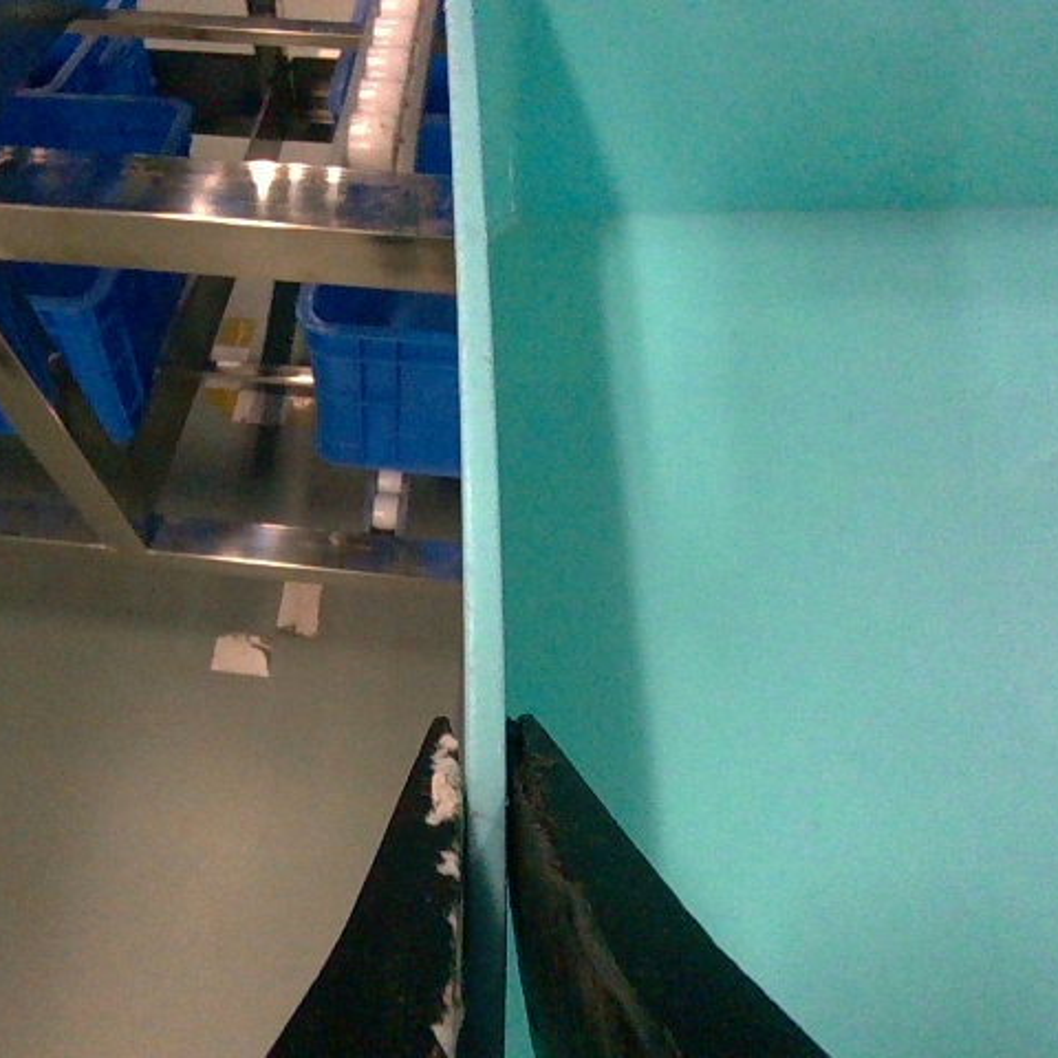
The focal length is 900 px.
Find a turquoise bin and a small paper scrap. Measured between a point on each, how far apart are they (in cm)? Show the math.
Turquoise bin: at (774, 232), depth ≈ 22.6 cm
Small paper scrap: at (241, 655), depth ≈ 112.7 cm
Offset across the image ≈ 36.5 cm
Depth offset = 112.7 - 22.6 = 90.1 cm
Total distance = sqrt(offset across the image^2 + depth offset^2) = sqrt(36.5^2 + 90.1^2) = 97.2 cm
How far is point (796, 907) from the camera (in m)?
0.172
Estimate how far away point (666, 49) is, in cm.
18.9
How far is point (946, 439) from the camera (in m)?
0.207
